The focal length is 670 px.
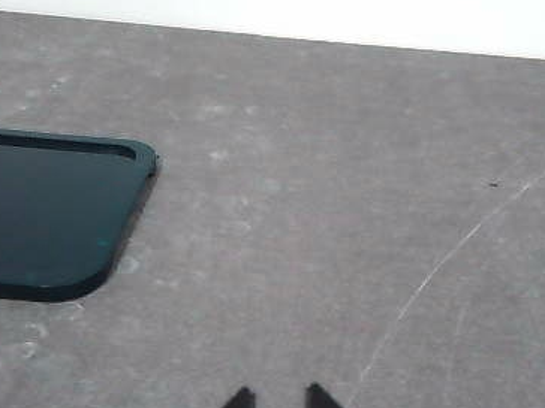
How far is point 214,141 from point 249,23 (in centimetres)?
26.2

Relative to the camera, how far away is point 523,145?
51.6 cm

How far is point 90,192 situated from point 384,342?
0.642ft

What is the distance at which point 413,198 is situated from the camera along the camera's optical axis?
43.3 centimetres

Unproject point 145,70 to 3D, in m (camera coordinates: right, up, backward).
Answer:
(-0.109, 0.114, -0.590)

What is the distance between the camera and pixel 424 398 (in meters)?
0.281

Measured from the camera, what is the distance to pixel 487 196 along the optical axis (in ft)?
1.451

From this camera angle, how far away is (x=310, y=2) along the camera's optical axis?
2.266 ft

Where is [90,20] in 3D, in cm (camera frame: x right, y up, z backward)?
(-18.4, 18.6, -70.1)

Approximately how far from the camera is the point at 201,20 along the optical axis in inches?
27.72

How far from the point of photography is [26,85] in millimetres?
540

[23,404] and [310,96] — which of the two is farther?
[310,96]

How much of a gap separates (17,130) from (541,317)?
0.342 m

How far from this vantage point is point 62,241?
0.353 m

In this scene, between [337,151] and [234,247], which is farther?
[337,151]

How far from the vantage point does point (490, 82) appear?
633mm

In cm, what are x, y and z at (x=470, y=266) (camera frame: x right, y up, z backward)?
(10.9, -3.5, -36.9)

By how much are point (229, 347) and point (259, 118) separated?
0.850 ft

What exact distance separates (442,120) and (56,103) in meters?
0.301

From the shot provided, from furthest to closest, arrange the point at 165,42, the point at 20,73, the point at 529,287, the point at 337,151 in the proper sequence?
the point at 165,42 > the point at 20,73 > the point at 337,151 > the point at 529,287

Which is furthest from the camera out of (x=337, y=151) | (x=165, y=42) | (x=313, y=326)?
(x=165, y=42)

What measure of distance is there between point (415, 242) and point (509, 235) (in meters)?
0.061

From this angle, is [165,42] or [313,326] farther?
[165,42]
